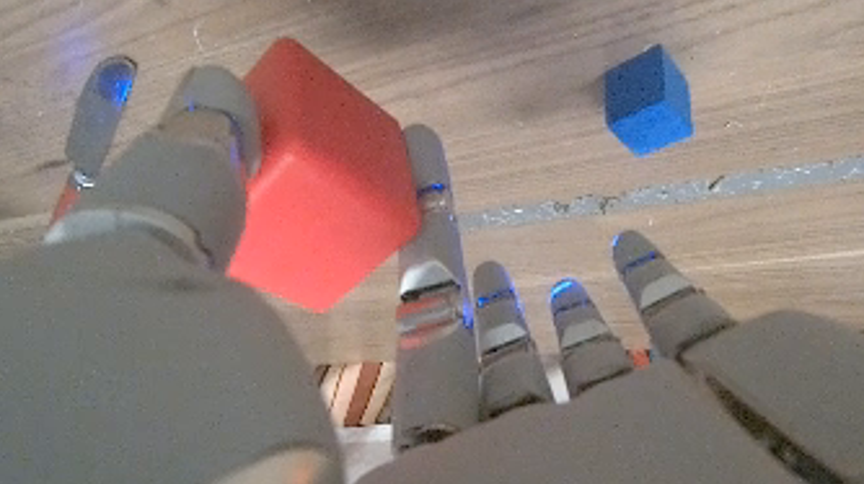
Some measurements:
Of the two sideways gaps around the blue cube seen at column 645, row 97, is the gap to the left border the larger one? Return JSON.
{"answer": "yes"}
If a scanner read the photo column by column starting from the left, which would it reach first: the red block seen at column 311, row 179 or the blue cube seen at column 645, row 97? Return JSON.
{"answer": "the red block"}
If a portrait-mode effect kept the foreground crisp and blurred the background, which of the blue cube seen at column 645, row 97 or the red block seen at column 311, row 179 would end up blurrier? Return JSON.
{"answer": "the blue cube"}
